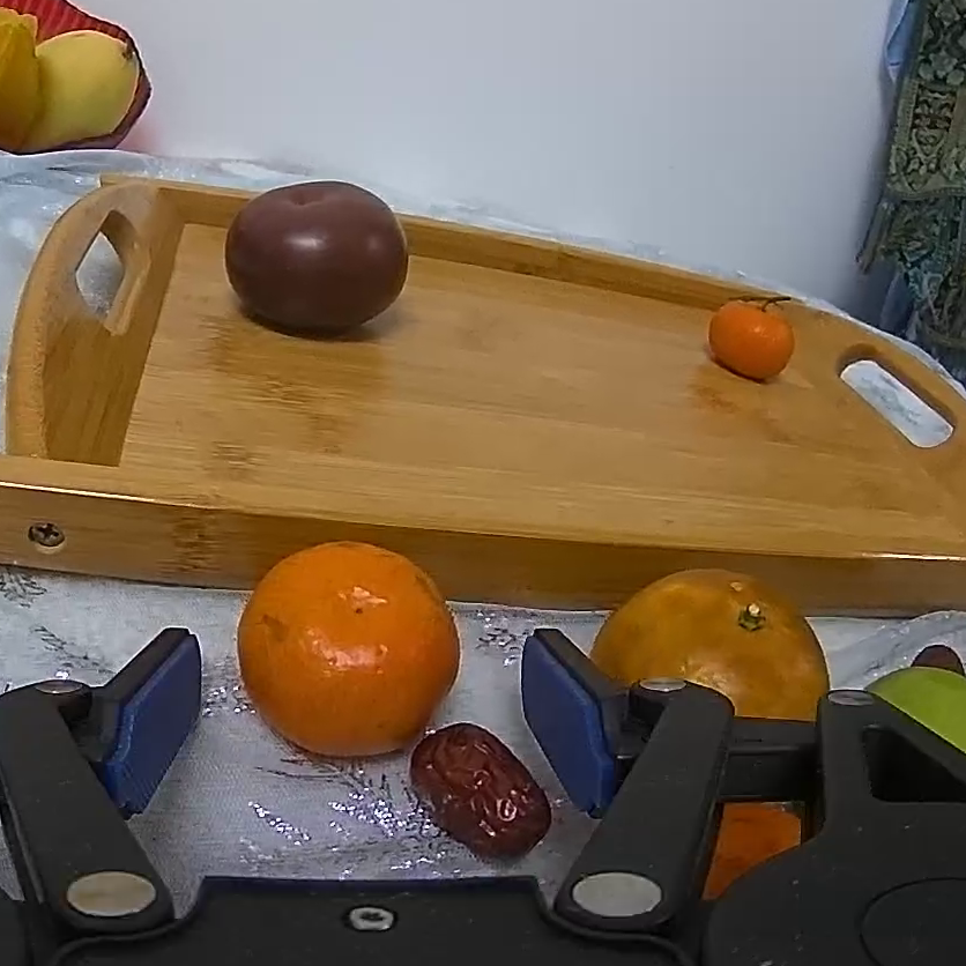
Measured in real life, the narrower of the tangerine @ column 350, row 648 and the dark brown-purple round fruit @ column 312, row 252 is the tangerine.
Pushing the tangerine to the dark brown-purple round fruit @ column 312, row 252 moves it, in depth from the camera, farther
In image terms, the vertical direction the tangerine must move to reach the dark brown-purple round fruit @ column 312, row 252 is up.
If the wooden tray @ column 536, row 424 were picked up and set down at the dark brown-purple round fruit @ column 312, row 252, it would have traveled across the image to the left.
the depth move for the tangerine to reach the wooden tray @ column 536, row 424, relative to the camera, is farther
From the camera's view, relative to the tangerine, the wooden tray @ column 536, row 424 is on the right.
